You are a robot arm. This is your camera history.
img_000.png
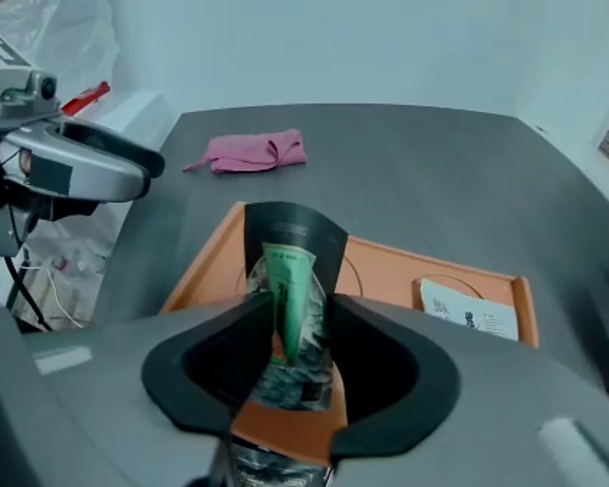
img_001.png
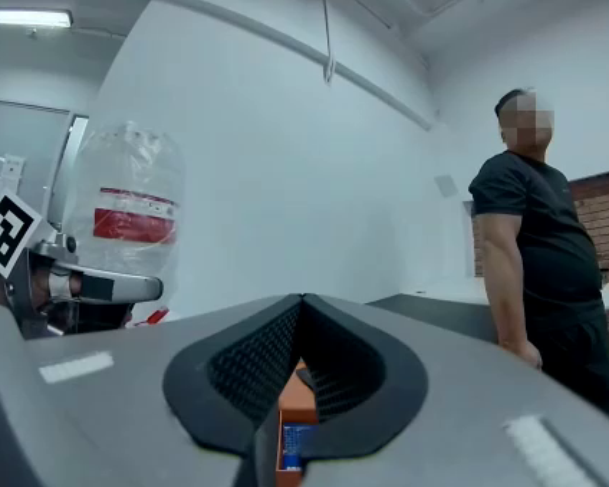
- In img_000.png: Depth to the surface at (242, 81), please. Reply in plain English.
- Close to 38.4 cm.
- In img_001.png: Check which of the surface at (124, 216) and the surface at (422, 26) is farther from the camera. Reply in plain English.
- My answer is the surface at (422, 26).
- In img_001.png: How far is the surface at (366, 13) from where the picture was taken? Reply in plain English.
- Around 111.2 cm.
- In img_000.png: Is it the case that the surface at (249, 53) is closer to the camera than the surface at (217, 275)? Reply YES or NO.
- NO
